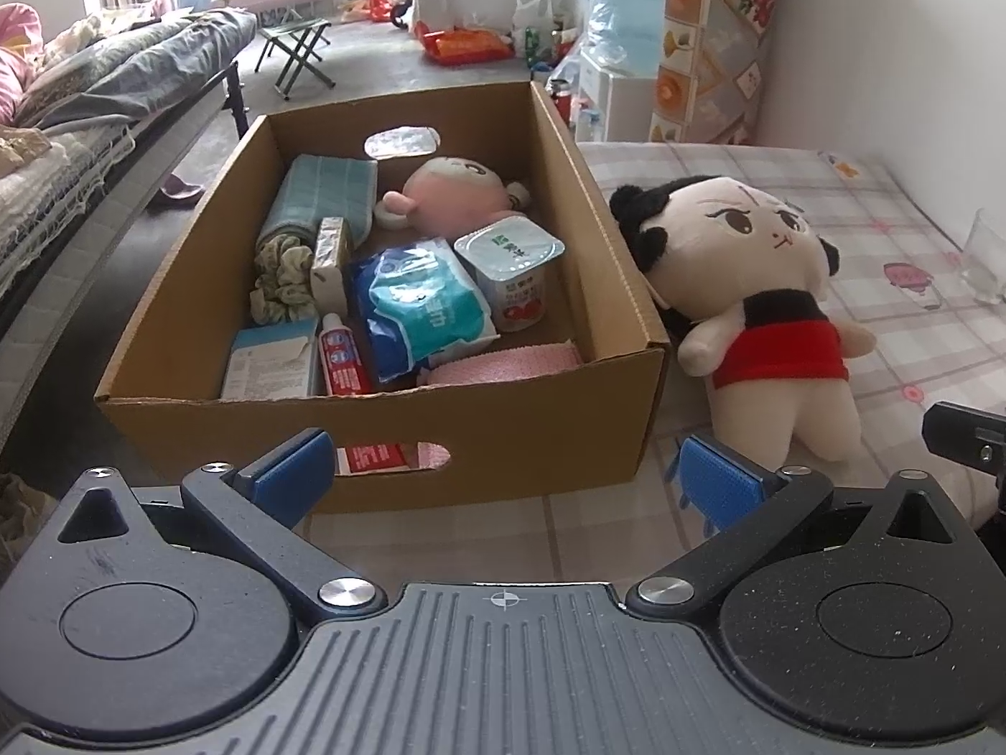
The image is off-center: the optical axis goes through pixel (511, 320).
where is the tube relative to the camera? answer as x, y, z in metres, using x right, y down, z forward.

(-0.113, 0.029, 0.354)

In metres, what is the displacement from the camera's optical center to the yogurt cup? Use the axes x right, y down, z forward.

(0.003, -0.029, 0.356)

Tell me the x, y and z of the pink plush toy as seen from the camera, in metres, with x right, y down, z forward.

(-0.046, -0.094, 0.433)

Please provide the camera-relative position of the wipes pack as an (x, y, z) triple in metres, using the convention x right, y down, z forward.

(-0.057, 0.002, 0.343)

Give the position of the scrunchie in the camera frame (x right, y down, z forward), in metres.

(-0.173, -0.019, 0.389)

